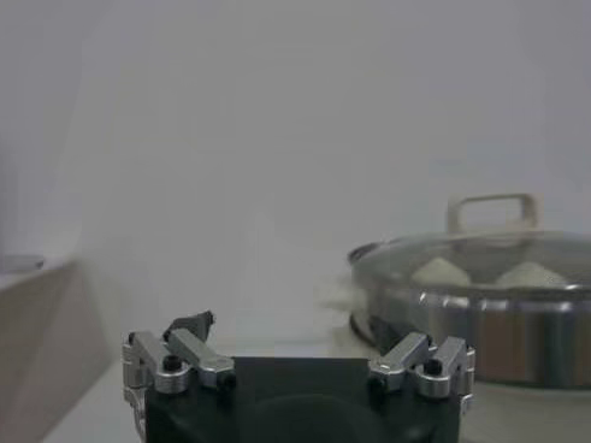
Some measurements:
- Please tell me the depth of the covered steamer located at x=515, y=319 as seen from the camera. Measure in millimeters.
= 288
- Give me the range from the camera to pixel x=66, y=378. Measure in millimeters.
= 751
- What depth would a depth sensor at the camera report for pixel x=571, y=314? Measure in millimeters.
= 279
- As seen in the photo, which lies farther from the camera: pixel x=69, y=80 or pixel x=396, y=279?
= pixel x=69, y=80
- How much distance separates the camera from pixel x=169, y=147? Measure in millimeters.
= 722
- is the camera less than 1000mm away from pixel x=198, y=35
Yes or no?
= Yes.
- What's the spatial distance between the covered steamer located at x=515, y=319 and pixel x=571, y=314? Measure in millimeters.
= 34
